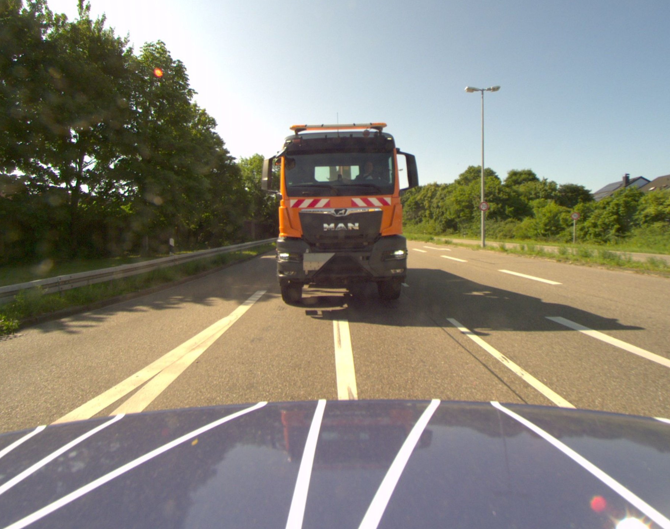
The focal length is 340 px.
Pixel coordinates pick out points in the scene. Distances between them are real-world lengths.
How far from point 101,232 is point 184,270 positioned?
12.2 m

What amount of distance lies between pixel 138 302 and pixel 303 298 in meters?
4.18

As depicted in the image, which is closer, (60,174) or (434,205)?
(60,174)

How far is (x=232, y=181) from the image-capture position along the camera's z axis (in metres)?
25.2

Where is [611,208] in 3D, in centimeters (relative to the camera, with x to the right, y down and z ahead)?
(2324, -488, 2904)

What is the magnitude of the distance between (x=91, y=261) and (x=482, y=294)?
18.3 metres

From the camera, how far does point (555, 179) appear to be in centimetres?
5744

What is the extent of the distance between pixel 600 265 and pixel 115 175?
780 inches

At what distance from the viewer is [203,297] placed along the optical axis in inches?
345

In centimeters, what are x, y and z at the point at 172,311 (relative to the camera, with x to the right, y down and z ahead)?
(-360, 101, 740)

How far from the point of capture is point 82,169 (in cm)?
1683

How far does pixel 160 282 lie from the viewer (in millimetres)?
9728

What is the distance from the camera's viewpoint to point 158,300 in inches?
338

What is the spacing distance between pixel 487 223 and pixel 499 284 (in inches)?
1695

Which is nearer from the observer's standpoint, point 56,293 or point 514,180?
point 56,293

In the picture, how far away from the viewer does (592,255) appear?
1347cm

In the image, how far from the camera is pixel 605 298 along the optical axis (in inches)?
305

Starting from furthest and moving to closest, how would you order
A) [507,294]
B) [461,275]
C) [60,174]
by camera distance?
[60,174], [461,275], [507,294]

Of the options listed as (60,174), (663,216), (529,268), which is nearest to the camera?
(529,268)

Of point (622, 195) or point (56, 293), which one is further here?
point (622, 195)

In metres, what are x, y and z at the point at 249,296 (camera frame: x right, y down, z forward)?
(-2.24, 0.81, 8.76)

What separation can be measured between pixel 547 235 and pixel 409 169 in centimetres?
3759

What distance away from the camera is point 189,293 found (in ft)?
31.0
